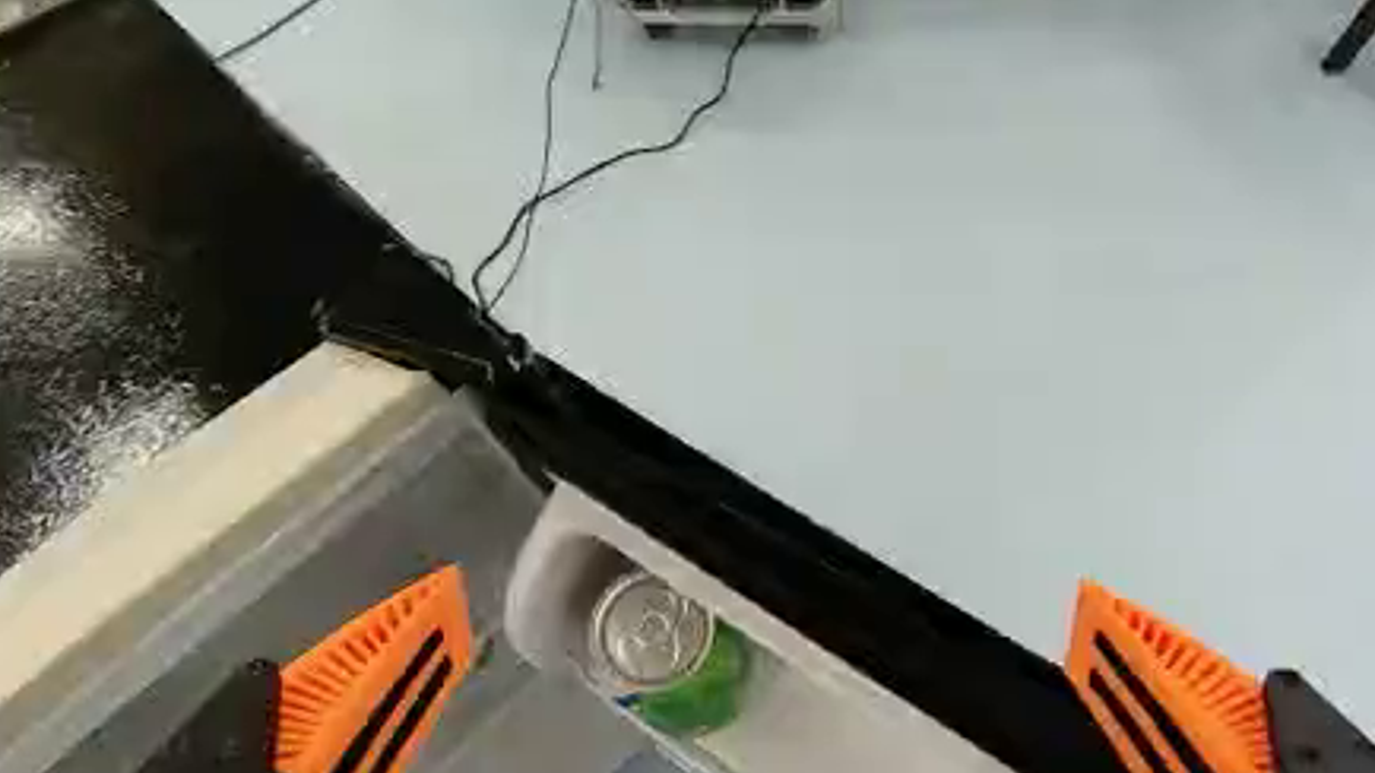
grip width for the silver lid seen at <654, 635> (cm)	5
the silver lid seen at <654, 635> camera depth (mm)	319
